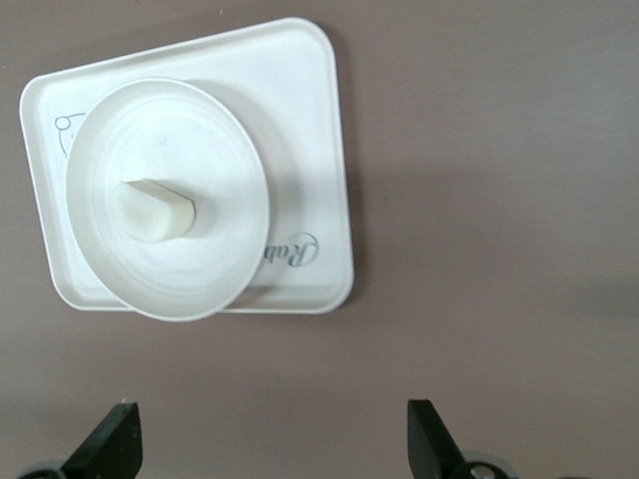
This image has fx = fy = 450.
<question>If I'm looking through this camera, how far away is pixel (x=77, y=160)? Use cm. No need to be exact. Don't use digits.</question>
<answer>thirty-eight centimetres</answer>
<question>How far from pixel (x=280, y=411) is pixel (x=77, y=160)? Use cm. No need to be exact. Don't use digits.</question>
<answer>twenty-eight centimetres</answer>
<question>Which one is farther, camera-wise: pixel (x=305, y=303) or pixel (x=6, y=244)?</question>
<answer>pixel (x=6, y=244)</answer>
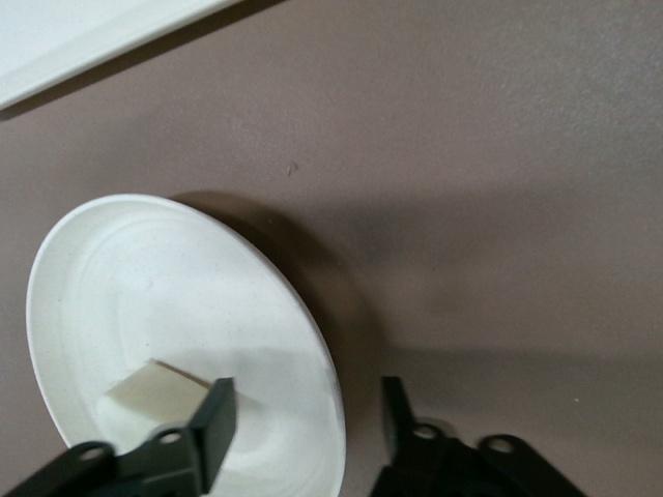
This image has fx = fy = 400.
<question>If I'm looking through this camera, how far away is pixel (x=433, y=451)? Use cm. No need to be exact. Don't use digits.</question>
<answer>eleven centimetres</answer>
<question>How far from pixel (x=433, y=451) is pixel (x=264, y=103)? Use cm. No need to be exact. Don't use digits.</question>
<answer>fifteen centimetres</answer>
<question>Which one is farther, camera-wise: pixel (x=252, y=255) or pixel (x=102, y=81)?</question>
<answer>pixel (x=102, y=81)</answer>
